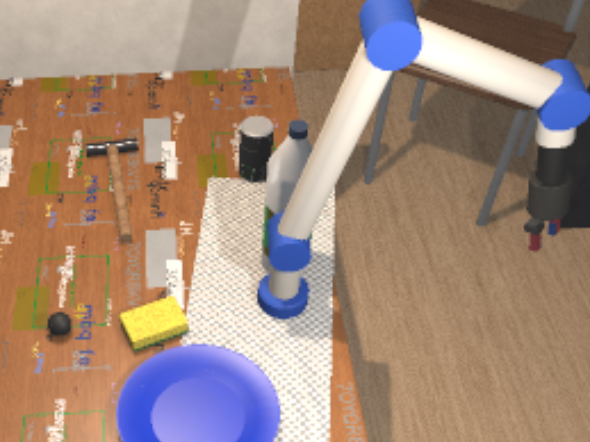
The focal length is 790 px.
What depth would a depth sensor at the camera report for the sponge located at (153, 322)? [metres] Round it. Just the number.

1.3

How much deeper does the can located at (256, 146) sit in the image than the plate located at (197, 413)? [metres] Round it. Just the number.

0.3

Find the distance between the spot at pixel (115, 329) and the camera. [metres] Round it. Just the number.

1.4

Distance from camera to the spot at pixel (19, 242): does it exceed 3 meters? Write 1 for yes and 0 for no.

0

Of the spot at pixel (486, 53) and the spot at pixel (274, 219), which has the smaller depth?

spot at pixel (486, 53)

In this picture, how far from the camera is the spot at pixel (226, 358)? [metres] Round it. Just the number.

1.3

